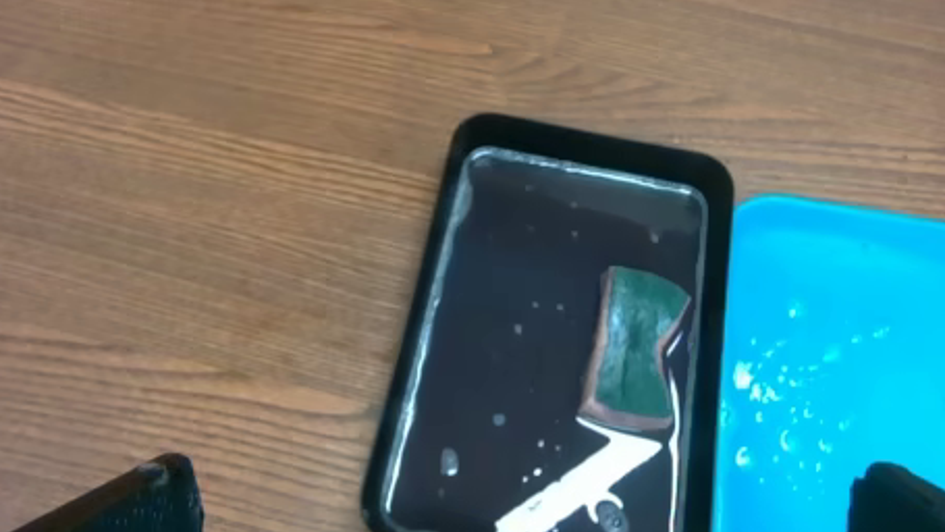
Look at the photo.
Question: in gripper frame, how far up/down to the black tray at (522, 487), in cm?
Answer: Shift 22 centimeters down.

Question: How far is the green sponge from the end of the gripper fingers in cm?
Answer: My estimate: 32 centimeters.

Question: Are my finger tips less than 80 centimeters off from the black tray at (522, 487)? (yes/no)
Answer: Yes.

